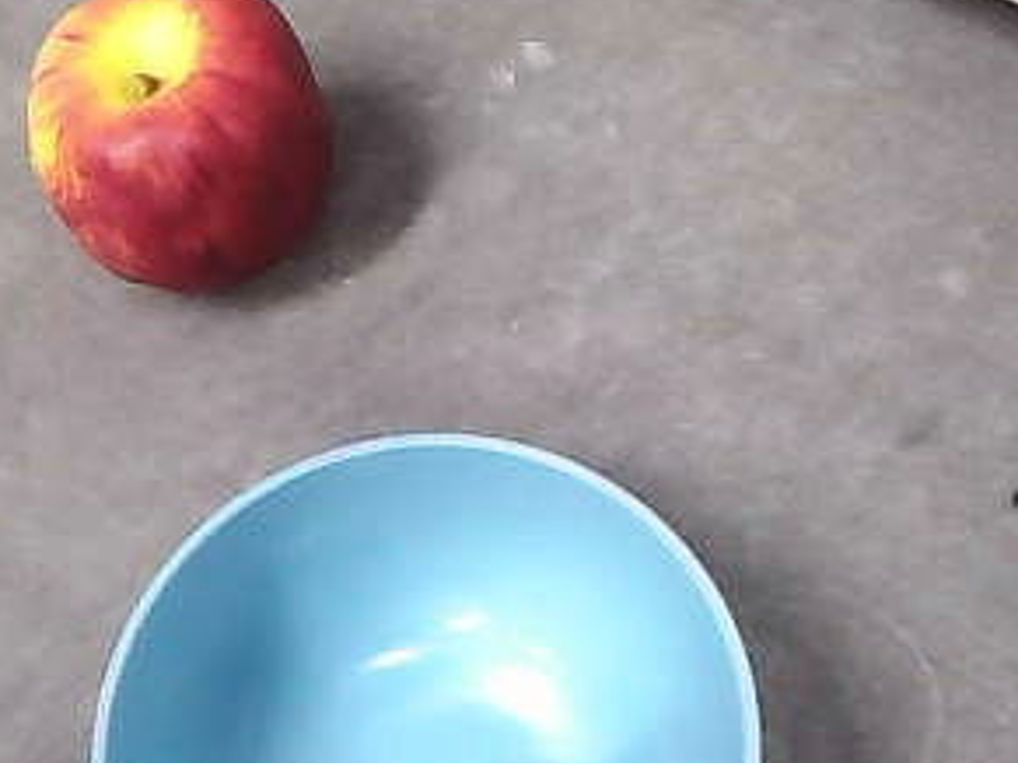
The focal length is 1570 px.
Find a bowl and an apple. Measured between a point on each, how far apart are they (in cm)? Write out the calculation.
Bowl: pixel (428, 624), depth ≈ 33.9 cm
Apple: pixel (180, 127), depth ≈ 35.5 cm
Gap in the image plane ≈ 12.3 cm
Depth gap = 35.5 - 33.9 = 1.6 cm
Distance = √(gap in the image plane² + depth gap²) = √(12.3² + 1.6²) = 12.4 cm
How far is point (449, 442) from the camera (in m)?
0.308
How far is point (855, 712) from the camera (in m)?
0.324
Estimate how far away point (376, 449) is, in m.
0.311
